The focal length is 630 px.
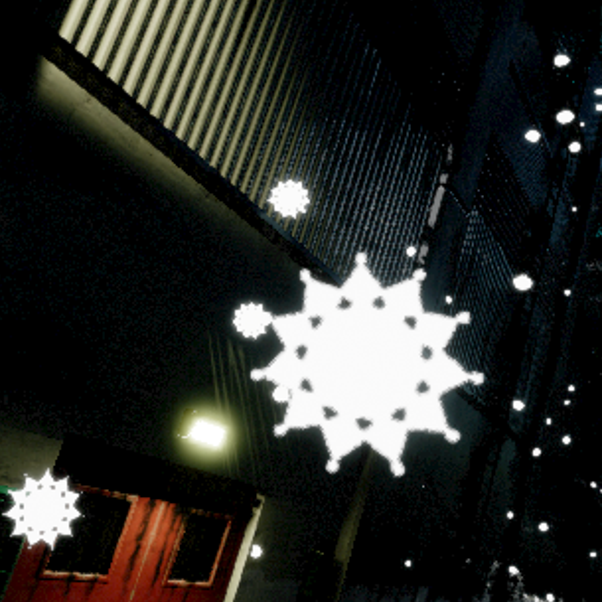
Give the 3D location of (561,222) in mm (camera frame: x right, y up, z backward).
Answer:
(6086, 1875, -16048)

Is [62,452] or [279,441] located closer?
[62,452]

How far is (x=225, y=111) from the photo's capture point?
19.6ft

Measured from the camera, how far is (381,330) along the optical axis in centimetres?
40

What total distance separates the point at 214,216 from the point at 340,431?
574 cm

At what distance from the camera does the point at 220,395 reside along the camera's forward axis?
6.35 meters

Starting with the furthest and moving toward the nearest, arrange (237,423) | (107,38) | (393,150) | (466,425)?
(466,425)
(393,150)
(237,423)
(107,38)

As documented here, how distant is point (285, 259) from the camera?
276 inches

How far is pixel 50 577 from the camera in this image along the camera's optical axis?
497 centimetres

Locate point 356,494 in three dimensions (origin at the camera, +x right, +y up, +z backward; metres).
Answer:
(0.71, -2.65, -8.82)

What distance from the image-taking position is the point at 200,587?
657 cm

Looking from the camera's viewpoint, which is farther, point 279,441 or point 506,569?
point 506,569

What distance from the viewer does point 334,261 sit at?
787cm

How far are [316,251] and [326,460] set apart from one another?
2734 mm

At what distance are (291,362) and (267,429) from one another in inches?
270

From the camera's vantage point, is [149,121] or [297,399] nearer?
[297,399]

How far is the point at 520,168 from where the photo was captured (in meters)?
13.1

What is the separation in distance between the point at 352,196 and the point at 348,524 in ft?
14.4

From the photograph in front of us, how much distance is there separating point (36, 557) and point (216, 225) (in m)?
3.30

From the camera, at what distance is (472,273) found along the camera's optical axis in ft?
38.4

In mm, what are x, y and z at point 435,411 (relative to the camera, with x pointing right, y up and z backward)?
(77, -66, -388)

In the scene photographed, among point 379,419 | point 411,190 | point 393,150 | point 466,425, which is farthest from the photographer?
point 466,425

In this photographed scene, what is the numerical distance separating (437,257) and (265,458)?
14.3 ft
